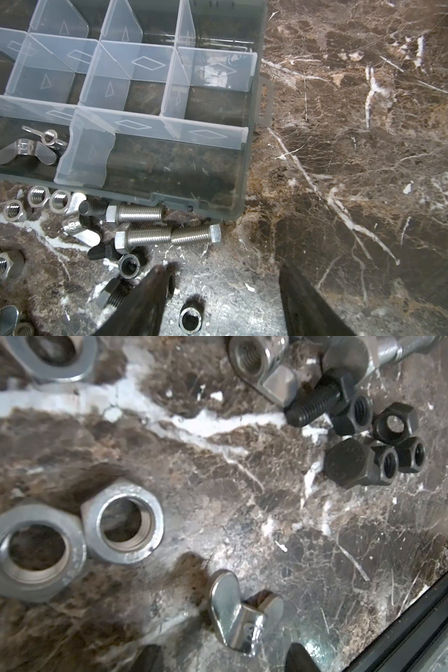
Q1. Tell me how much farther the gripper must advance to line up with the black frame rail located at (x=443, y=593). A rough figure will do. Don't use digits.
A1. One hundred twenty-nine millimetres.

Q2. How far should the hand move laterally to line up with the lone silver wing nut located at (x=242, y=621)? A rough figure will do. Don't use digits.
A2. Right by eight millimetres.

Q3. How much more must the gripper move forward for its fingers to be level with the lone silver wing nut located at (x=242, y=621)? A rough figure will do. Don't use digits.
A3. Fifteen millimetres.

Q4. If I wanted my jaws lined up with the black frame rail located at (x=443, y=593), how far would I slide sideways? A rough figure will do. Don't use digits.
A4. Right by two hundred ten millimetres.

